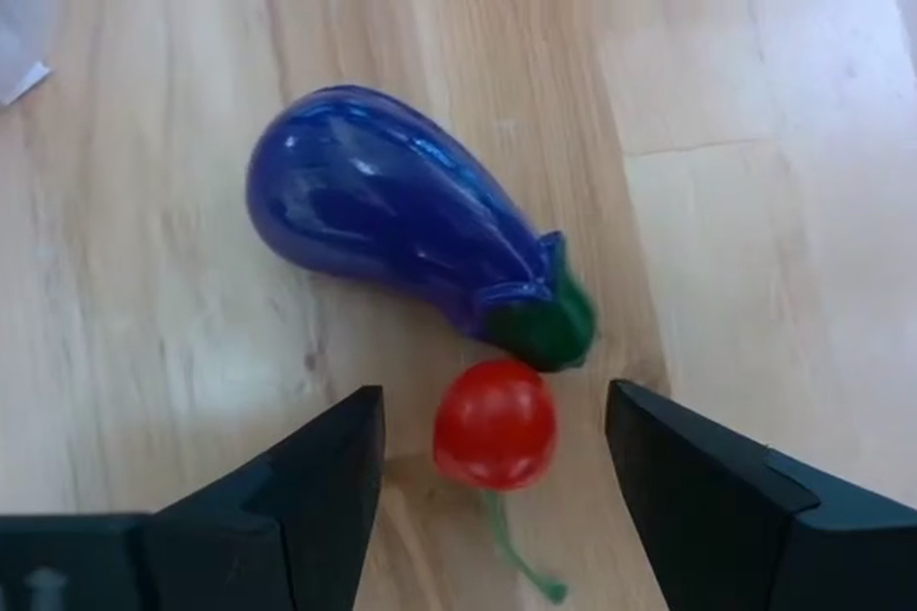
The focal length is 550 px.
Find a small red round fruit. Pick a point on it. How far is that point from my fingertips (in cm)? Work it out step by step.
Where the fingertips would meet: pixel (492, 407), depth ≈ 11.0 cm
Small red round fruit: pixel (495, 431), depth ≈ 10.1 cm
Ahead = object depth - fingertip depth = 10.1 - 11.0 = -0.9 cm
Right of the fingertips ≈ 0.0 cm
Down from the fingertips ≈ 0.3 cm
Total distance = √(ahead² + right² + down²) = √((-0.9)² + 0.0² + 0.3²) = 0.9 cm
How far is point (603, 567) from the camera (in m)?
0.121
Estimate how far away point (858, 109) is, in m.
0.143
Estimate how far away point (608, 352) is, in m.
0.127
